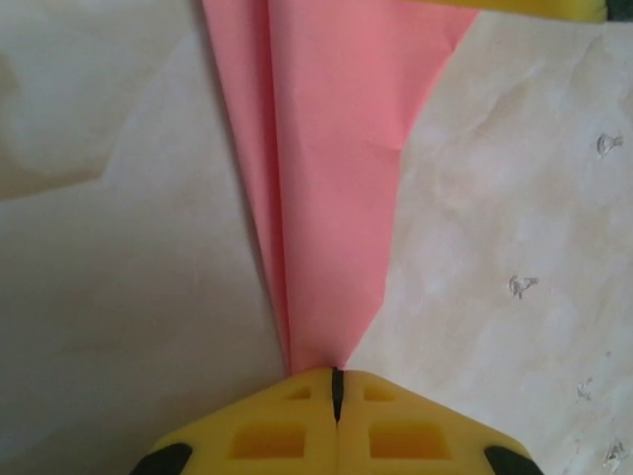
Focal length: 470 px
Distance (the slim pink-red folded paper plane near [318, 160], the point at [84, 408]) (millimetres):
54
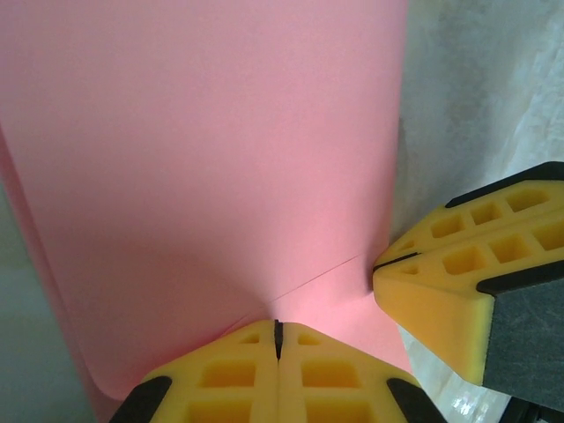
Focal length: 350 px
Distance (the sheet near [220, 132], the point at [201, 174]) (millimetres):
10
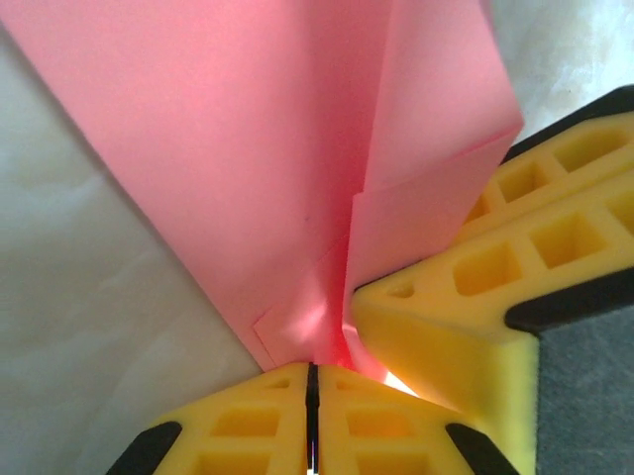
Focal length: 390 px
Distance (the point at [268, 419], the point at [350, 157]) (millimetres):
55
